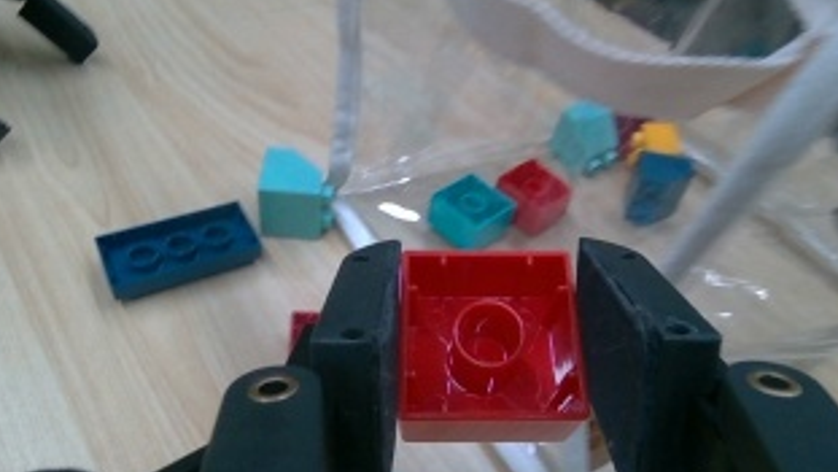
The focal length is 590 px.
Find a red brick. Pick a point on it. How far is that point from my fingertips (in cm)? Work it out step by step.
Where the fingertips would meet: pixel (487, 280), depth ≈ 11.2 cm
Red brick: pixel (489, 349), depth ≈ 10.7 cm
Forward = object depth - fingertip depth = 10.7 - 11.2 = -0.5 cm
Right of the fingertips ≈ 0.0 cm
Down from the fingertips ≈ 1.2 cm
Total distance = sqrt(forward^2 + right^2 + down^2) = sqrt((-0.5)^2 + 0.0^2 + 1.2^2) = 1.3 cm
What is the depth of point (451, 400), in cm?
9.9
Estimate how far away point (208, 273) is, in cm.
26.2
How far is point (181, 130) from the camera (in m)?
0.33
